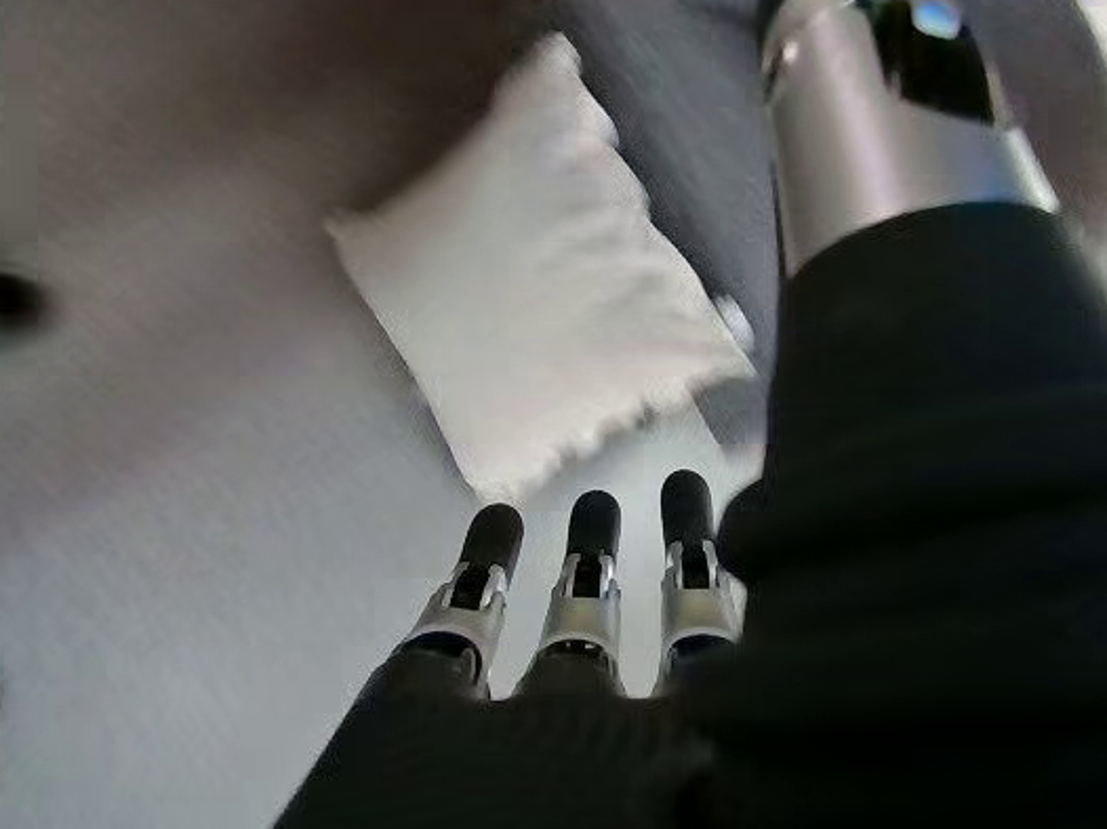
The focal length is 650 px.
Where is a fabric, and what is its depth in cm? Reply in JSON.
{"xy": [548, 320], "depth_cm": 64.4}
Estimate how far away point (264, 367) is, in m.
0.679
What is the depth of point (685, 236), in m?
0.707
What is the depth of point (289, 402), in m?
0.681
